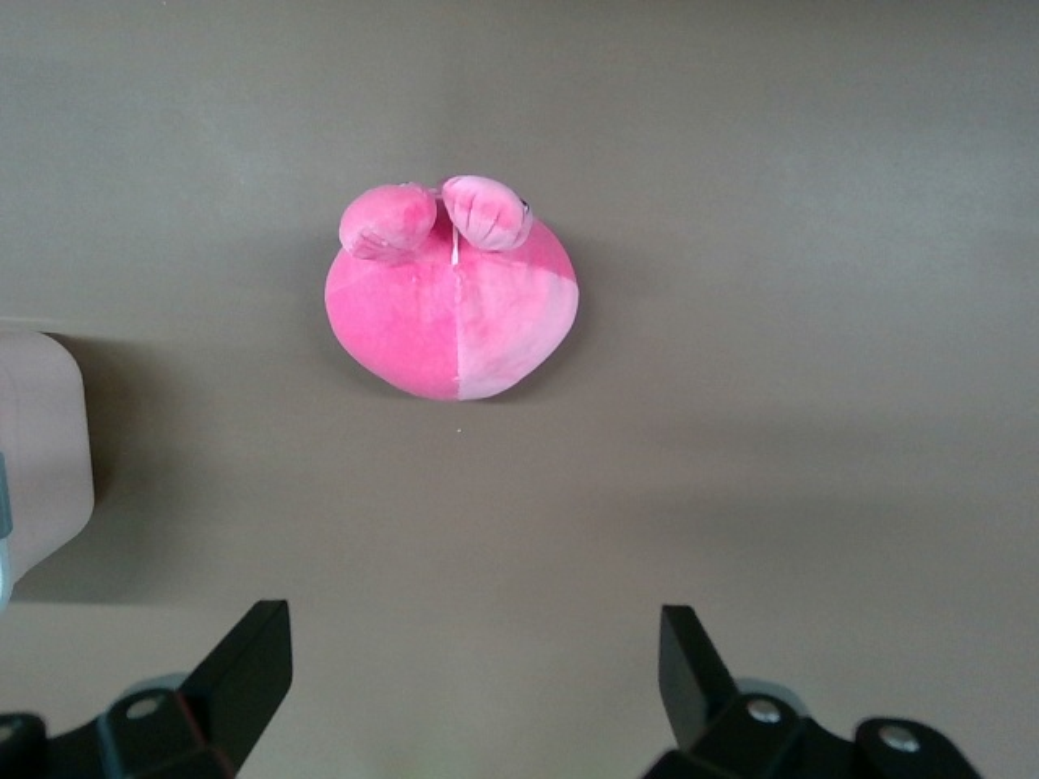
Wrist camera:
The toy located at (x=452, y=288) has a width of 0.182m.
